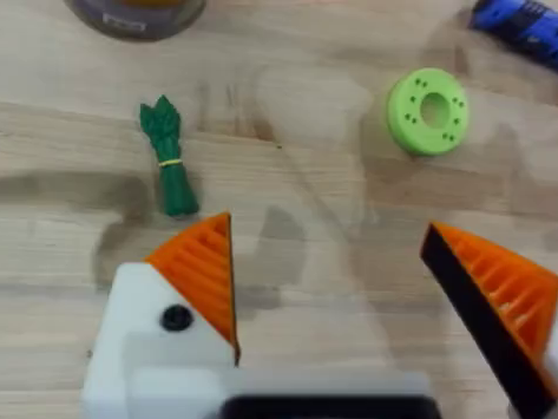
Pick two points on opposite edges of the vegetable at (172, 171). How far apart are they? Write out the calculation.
True span ≈ 9.7 cm
Endpoints: (155, 102), (183, 215)
Span in the image = sqrt((183 - 155)^2 + (215 - 102)^2) = 116 px
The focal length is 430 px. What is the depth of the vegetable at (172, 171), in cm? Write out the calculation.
Depth = focal length * true span / span in the image = 430 * 9.7 / 116 = 36.0 cm
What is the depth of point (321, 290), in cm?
42.5
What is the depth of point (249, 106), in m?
0.404
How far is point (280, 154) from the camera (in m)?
0.412
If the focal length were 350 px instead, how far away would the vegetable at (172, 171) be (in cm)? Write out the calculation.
Depth = focal length * true span / span in the image = 350 * 9.7 / 116 = 29.3 cm
